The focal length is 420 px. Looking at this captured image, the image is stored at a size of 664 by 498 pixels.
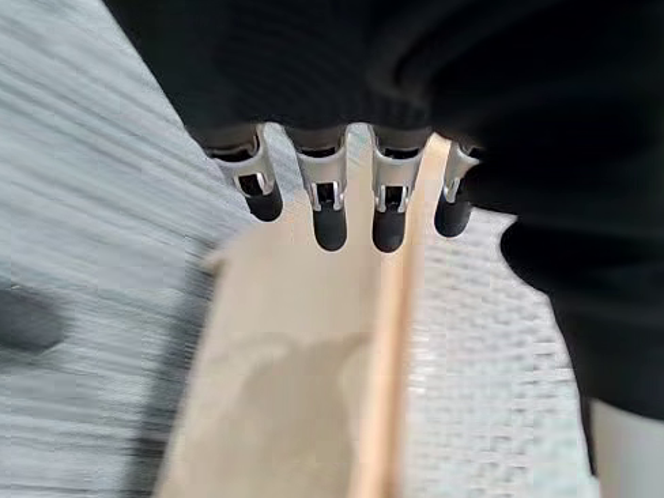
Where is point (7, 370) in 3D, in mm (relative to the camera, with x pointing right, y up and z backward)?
(-325, -124, -449)

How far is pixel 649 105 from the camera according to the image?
0.04m

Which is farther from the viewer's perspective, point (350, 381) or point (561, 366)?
point (350, 381)

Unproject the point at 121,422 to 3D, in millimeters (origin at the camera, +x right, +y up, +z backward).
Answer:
(-241, -201, -497)

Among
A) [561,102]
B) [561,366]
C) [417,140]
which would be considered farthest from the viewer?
[561,366]

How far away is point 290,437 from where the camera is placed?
0.30m

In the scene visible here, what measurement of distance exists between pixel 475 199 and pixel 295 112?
3.7 centimetres

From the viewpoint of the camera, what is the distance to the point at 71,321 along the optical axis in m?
0.49

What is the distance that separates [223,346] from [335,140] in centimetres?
39.2

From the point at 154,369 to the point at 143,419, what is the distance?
0.06 metres

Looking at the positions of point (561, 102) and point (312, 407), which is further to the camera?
point (312, 407)

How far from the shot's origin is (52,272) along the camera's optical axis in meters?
0.49

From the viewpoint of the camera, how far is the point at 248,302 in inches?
18.73

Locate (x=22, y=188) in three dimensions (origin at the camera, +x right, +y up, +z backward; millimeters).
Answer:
(-325, 62, -490)

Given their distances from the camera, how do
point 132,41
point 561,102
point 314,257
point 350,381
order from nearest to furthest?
point 561,102
point 132,41
point 350,381
point 314,257

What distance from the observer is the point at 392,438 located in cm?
24.3

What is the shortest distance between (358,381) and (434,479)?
73mm

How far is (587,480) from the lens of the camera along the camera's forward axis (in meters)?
0.17

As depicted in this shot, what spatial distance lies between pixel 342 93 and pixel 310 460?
25.7 centimetres

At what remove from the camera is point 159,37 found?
0.230 feet

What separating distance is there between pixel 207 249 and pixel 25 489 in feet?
1.05

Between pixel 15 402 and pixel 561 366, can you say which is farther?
pixel 15 402

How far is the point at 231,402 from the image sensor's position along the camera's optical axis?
15.70 inches
